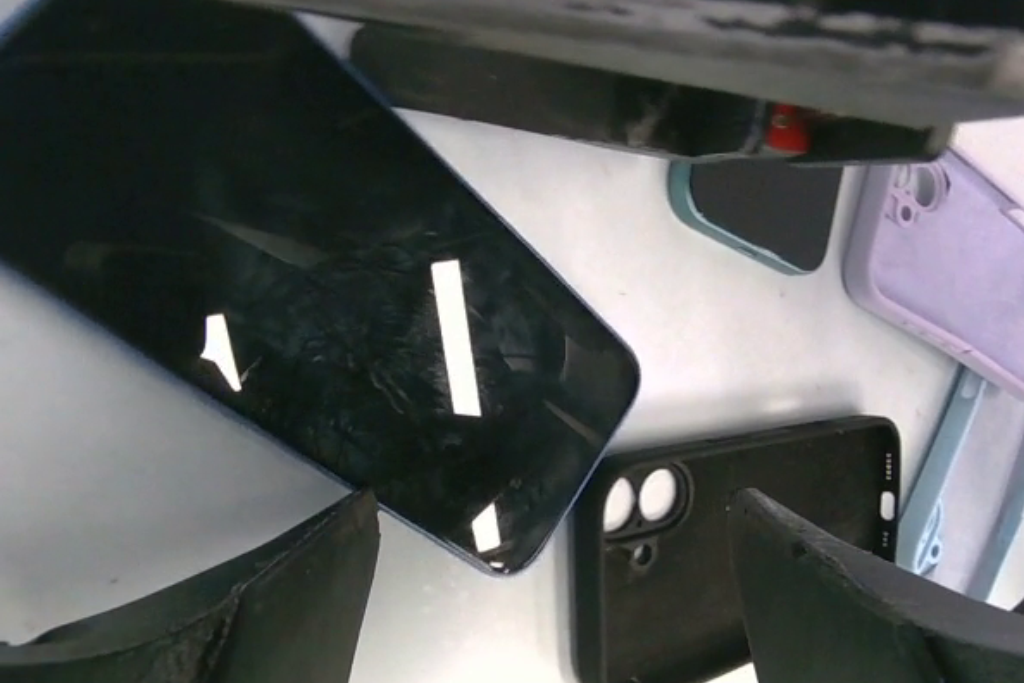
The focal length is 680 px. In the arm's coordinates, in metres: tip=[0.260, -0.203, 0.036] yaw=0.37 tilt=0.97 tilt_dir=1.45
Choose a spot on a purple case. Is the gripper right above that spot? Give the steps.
Purple case: pixel (949, 261)
Going straight down, the gripper lands at: (497, 480)
Offset right in the image ≈ 0.216 m
Offset up in the image ≈ 0.072 m
Image right, in the arm's axes = (cos(yaw), sin(yaw)) = (cos(0.37), sin(0.37)) = (0.932, 0.362)
Image up, in the arm's axes = (-sin(yaw), cos(yaw)) = (-0.362, 0.932)
Move = offset right * image right + offset up * image up = 0.216 * (0.932, 0.362) + 0.072 * (-0.362, 0.932) = (0.175, 0.145) m
Target = tip + move = (0.260, -0.203) + (0.175, 0.145) = (0.435, -0.058) m
Distance to move = sqrt(0.175^2 + 0.145^2) = 0.227 m
Lined up (within 0.02 m)? 0.227 >= 0.02, so no
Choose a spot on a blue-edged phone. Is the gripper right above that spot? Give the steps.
Blue-edged phone: pixel (768, 209)
Going straight down, the gripper lands at: (497, 480)
Offset right in the image ≈ 0.099 m
Offset up in the image ≈ 0.078 m
Image right, in the arm's axes = (cos(yaw), sin(yaw)) = (cos(0.37), sin(0.37)) = (0.932, 0.362)
Image up, in the arm's axes = (-sin(yaw), cos(yaw)) = (-0.362, 0.932)
Move = offset right * image right + offset up * image up = 0.099 * (0.932, 0.362) + 0.078 * (-0.362, 0.932) = (0.064, 0.109) m
Target = tip + move = (0.260, -0.203) + (0.064, 0.109) = (0.324, -0.094) m
Distance to move = sqrt(0.064^2 + 0.109^2) = 0.126 m
Lined up (within 0.02 m)? 0.126 >= 0.02, so no
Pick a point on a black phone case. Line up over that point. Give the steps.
Black phone case: pixel (657, 628)
Going straight down, the gripper lands at: (497, 480)
Offset right in the image ≈ 0.057 m
Offset up in the image ≈ -0.052 m
Image right, in the arm's axes = (cos(yaw), sin(yaw)) = (cos(0.37), sin(0.37)) = (0.932, 0.362)
Image up, in the arm's axes = (-sin(yaw), cos(yaw)) = (-0.362, 0.932)
Move = offset right * image right + offset up * image up = 0.057 * (0.932, 0.362) + (-0.052) * (-0.362, 0.932) = (0.072, -0.028) m
Target = tip + move = (0.260, -0.203) + (0.072, -0.028) = (0.332, -0.231) m
Distance to move = sqrt(0.072^2 + (-0.028)^2) = 0.077 m
Lined up to begin with (within 0.02 m)? 0.077 >= 0.02, so no
